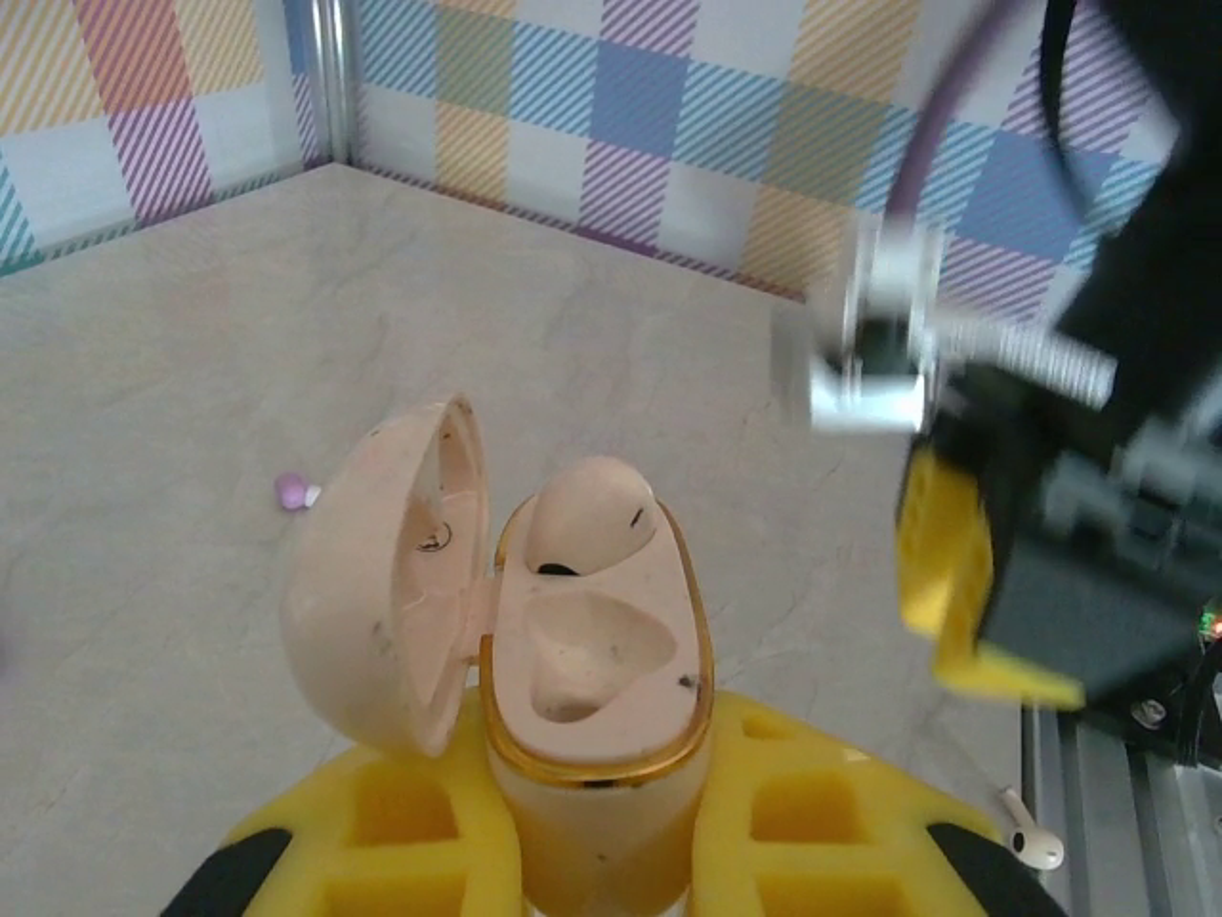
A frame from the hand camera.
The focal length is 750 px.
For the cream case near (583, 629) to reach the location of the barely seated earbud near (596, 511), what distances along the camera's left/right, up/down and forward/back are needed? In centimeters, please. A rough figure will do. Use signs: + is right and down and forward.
[+0, -1, +1]

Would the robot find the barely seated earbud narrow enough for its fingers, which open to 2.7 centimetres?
yes

